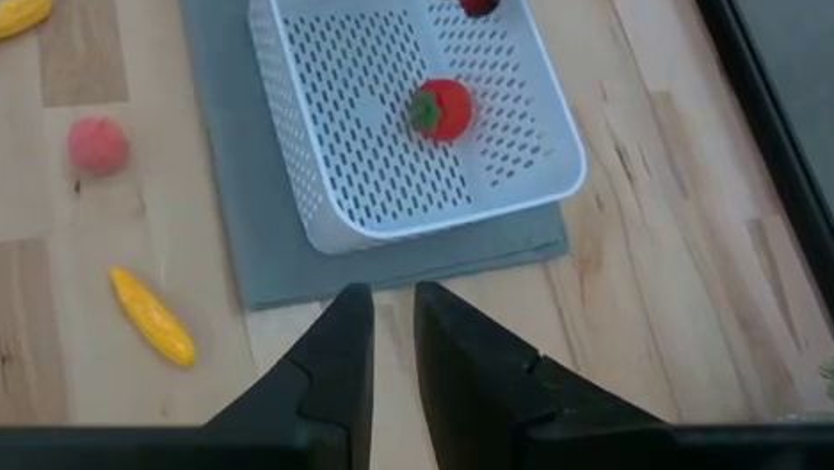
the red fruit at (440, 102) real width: 1.5 inches
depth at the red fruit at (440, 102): 14.0 inches
